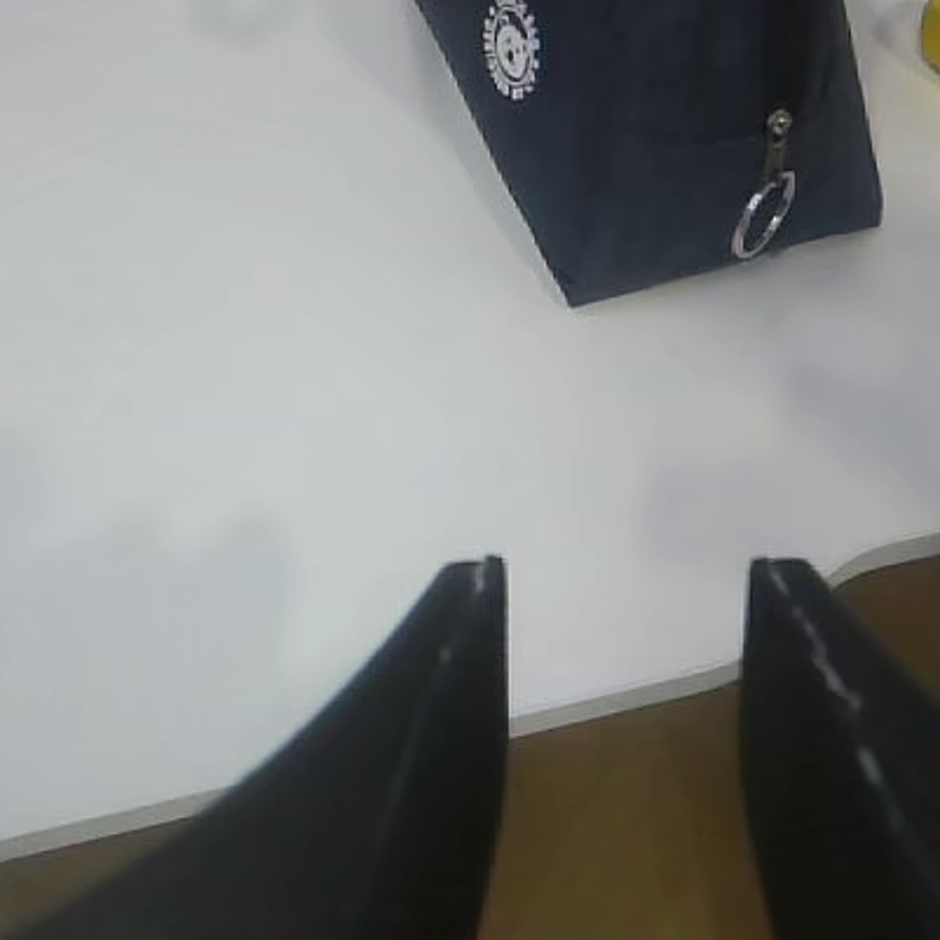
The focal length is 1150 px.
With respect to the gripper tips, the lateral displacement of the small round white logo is 3 cm left.
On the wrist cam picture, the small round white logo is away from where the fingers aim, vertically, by 3 cm up.
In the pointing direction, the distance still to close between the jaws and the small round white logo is 27 cm.
